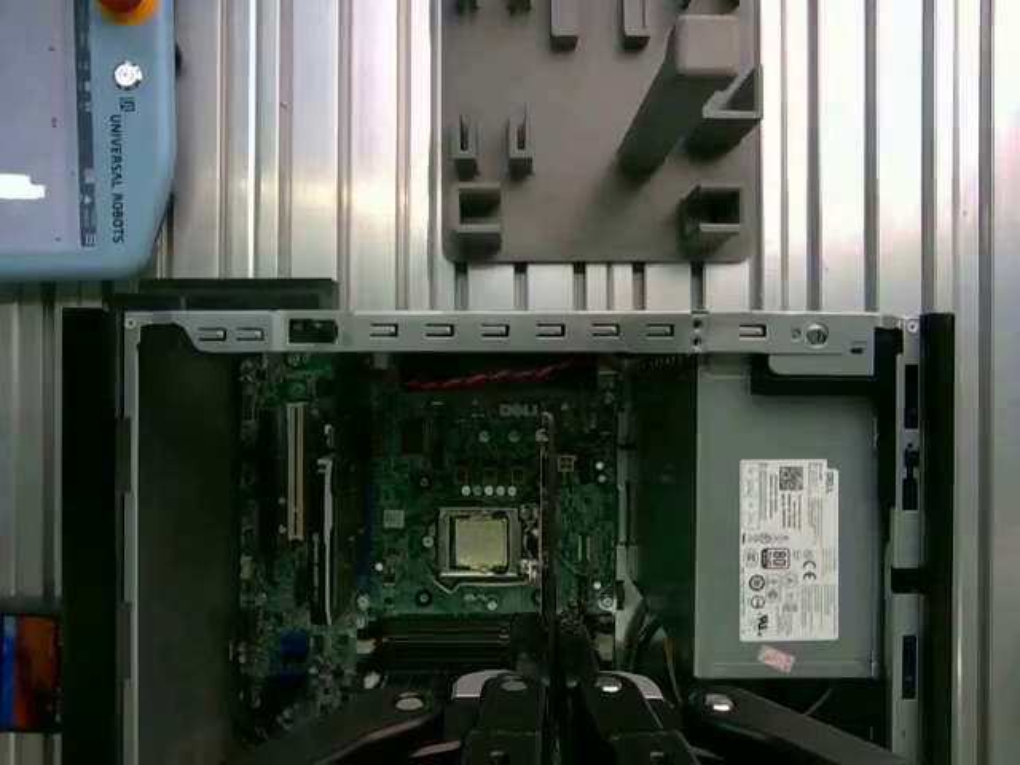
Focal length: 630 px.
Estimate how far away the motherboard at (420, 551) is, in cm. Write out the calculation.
Actual size ≈ 24.1 cm
Opposite edges: (242, 547), (616, 556)
Apparent size = √((616 − 242)² + (556 − 547)²) = 374 px
Distance from the camera = focal length × actual size ÷ apparent size = 630 × 24.1 ÷ 374 = 40.6 cm
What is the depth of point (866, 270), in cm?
42.4
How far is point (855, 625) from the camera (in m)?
0.27
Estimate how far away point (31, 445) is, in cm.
41.7
